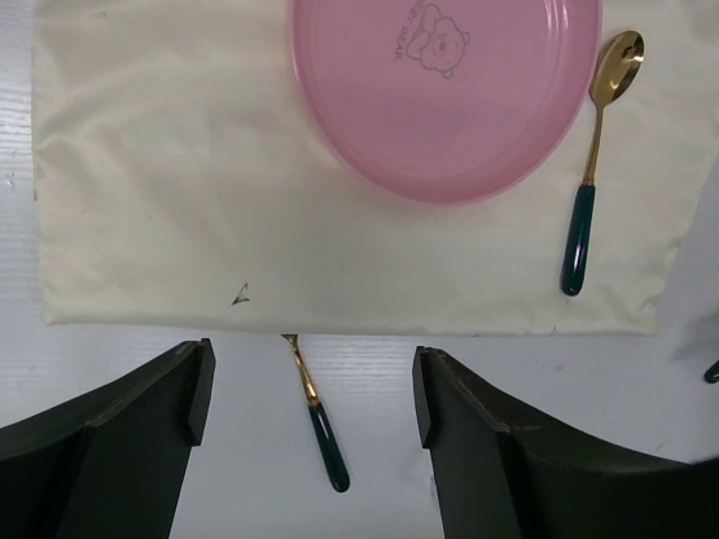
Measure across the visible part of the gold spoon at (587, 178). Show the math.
True size: about 17.6 cm
Endpoints: (560, 282), (628, 31)
Size in the image = sqrt((628 - 560)^2 + (282 - 31)^2) = 260 px
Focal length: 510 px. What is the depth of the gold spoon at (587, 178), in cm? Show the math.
Depth = focal length * true size / size in the image = 510 * 17.6 / 260 = 34.5 cm
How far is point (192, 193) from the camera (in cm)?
29.8
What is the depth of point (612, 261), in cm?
39.5
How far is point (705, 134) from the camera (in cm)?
38.7
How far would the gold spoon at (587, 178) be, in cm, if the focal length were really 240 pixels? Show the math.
Depth = focal length * true size / size in the image = 240 * 17.6 / 260 = 16.2 cm
